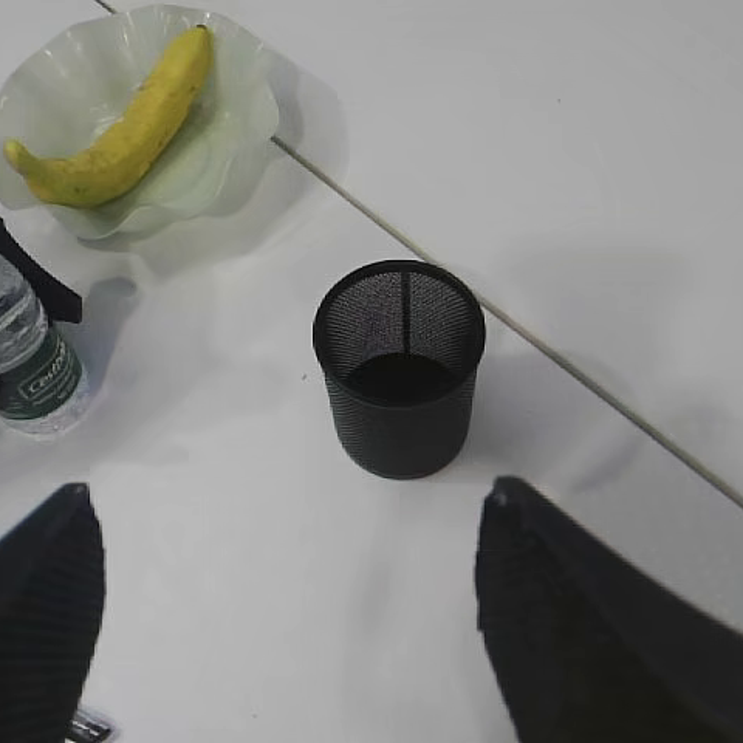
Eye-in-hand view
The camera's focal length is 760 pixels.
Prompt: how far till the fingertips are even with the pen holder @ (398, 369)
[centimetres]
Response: 31.5

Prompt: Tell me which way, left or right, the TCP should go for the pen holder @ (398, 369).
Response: right

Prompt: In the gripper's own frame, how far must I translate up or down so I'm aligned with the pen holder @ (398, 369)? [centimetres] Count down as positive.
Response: 13.5

